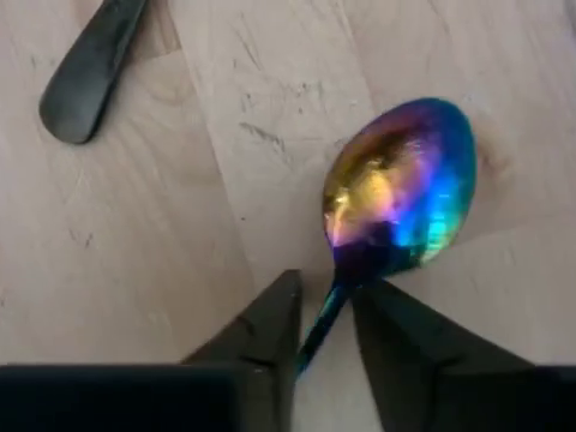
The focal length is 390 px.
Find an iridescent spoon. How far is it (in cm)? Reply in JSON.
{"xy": [400, 186], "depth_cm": 8.5}
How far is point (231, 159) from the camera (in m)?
0.10
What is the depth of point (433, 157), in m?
0.09
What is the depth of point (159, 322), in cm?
10.1
